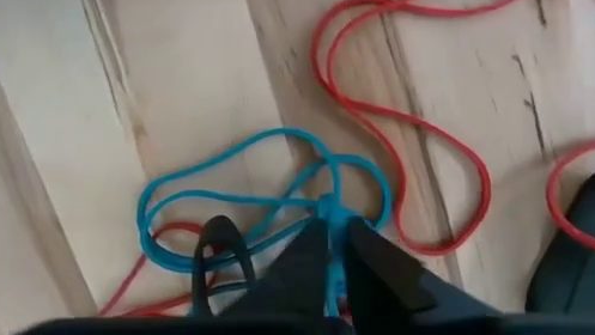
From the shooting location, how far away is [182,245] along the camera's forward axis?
0.134 metres

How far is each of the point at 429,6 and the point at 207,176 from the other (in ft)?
0.280

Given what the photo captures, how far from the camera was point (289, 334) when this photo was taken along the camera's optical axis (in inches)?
1.32

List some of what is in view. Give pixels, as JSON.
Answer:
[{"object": "teal rubber band", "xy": [260, 196]}]

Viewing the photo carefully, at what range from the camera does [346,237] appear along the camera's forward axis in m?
0.092

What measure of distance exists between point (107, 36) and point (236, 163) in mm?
57

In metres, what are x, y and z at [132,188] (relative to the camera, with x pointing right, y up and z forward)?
(-0.056, -0.007, 0.132)

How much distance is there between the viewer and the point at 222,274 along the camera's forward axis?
0.439 ft

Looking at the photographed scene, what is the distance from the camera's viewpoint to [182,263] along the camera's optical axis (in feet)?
0.433

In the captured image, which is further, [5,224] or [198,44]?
[5,224]

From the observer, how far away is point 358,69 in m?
0.117

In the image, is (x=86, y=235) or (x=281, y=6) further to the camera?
(x=86, y=235)

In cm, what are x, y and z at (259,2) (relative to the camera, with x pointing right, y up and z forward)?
(-1.1, 4.9, 11.6)

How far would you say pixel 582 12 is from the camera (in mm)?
107

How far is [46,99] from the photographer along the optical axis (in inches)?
5.06

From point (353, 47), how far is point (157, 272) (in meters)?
0.101

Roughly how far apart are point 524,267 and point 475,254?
1.7 cm
